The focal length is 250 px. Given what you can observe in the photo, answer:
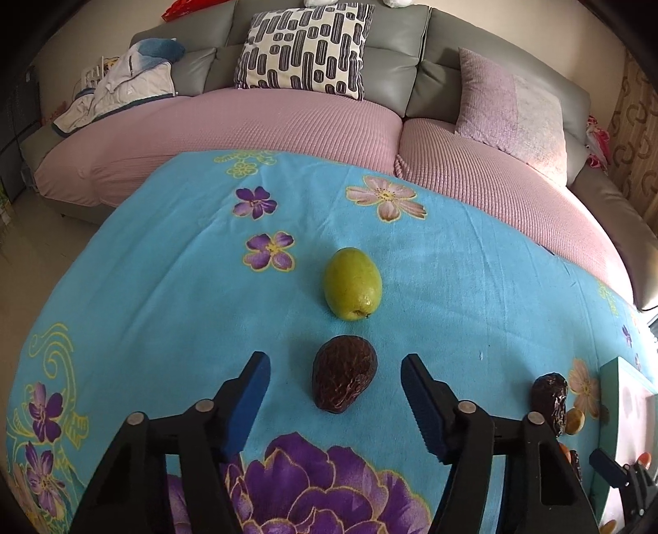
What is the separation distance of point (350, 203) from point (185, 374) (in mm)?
205

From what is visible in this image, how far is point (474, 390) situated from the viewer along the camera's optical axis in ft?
0.48

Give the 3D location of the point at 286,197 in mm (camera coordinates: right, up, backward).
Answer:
(-46, 89, -229)

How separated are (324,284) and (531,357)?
7.56 inches

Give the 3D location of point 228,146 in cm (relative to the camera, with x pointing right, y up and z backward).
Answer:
(-16.8, 23.0, -33.1)

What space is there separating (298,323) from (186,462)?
0.387 ft

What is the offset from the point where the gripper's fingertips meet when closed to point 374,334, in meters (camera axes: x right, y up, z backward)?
(0.027, 0.005, -0.034)

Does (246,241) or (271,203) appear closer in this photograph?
(246,241)

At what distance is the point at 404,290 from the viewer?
7.41 inches

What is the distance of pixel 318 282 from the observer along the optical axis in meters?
0.18

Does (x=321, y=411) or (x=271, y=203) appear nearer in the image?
(x=321, y=411)

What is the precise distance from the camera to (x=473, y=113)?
18.42 inches

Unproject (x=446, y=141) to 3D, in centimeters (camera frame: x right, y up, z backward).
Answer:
(24.9, 32.8, -44.8)

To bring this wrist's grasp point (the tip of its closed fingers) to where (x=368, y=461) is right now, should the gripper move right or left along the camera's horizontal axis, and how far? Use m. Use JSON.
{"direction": "right", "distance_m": 0.020}

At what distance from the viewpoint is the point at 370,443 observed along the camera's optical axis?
0.12 m

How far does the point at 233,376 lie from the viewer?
13.3 cm

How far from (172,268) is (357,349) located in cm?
14.9

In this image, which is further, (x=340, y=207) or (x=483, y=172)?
(x=483, y=172)

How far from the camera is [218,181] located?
23.1 cm

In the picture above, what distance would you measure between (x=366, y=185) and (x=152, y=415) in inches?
11.23

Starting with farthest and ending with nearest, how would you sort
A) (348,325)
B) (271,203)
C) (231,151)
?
(231,151) > (271,203) > (348,325)

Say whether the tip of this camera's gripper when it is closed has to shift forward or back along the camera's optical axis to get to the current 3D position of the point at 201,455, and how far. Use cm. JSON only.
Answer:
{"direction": "back", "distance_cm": 8.0}

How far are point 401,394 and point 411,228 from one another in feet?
0.51

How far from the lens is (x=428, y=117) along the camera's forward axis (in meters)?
0.64

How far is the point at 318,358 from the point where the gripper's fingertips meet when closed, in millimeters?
10

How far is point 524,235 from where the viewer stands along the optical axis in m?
0.27

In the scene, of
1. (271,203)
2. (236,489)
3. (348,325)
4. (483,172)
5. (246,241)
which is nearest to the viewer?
(236,489)
